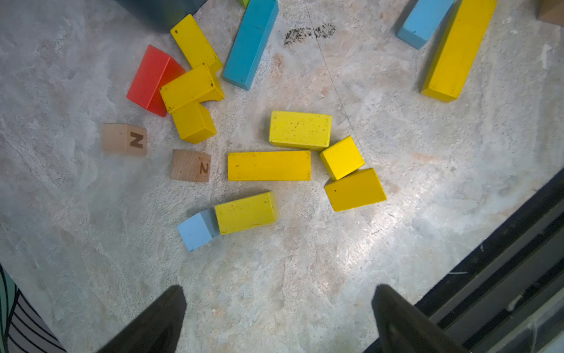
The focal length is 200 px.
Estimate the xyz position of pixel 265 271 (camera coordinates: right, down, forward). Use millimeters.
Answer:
(-16, 98, 222)

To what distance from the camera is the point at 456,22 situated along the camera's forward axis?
0.612ft

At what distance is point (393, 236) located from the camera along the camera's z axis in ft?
0.679

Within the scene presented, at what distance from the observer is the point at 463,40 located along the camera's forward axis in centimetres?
18.7

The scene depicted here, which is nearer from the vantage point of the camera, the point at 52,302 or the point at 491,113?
the point at 491,113

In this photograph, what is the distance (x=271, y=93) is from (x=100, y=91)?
0.708 ft

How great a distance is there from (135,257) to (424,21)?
39.5 cm

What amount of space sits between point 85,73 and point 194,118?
0.578 feet

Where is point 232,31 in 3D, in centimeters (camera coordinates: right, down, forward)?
(-5.3, -15.7, 22.6)

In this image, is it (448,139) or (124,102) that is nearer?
(448,139)

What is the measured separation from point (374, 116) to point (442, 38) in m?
0.094

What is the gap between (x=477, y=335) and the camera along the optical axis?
196 mm

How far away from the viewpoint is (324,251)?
215mm

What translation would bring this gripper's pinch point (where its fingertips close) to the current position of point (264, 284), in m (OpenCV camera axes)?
(-0.016, 0.061, 0.127)

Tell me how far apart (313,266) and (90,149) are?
11.94 inches

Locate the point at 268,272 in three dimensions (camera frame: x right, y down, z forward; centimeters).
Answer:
(-1.2, 9.9, 22.2)

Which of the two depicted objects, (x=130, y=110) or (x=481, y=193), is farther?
(x=130, y=110)

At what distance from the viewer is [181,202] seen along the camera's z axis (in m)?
0.234

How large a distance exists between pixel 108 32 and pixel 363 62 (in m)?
0.307

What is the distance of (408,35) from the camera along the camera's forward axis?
196 mm

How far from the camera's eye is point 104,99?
0.245 meters

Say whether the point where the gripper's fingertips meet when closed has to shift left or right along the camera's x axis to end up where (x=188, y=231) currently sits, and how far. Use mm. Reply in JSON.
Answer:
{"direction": "left", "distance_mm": 93}

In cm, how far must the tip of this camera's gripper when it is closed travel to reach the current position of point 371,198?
12.4

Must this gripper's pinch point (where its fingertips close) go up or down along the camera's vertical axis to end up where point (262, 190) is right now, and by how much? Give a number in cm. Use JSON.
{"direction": "up", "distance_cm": 3.7}

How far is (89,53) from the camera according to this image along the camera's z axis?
0.247m
